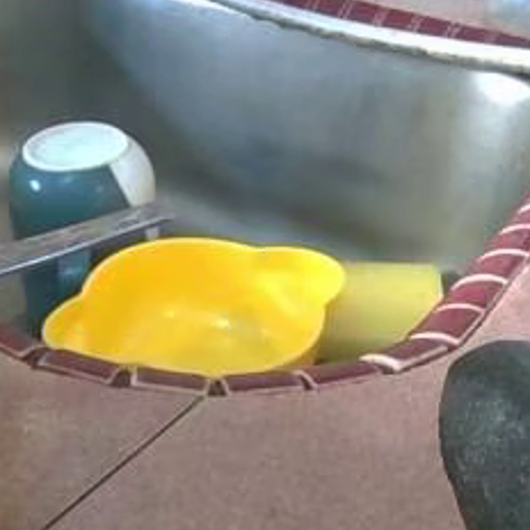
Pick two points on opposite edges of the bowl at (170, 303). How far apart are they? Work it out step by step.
True size ≈ 10.9 cm
Edge pixels: (80, 293), (323, 320)
Size in the image = √((323 - 80)² + (320 - 293)²) = 244 px
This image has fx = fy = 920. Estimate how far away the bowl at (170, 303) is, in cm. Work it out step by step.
Distance = focal length · true size / size in the image = 920 · 10.9 / 244 = 41.1 cm
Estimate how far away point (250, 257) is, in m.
0.443
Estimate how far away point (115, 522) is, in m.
0.172
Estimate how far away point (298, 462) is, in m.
0.188
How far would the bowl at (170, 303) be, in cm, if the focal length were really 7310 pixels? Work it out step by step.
Distance = focal length · true size / size in the image = 7310 · 10.9 / 244 = 326.6 cm
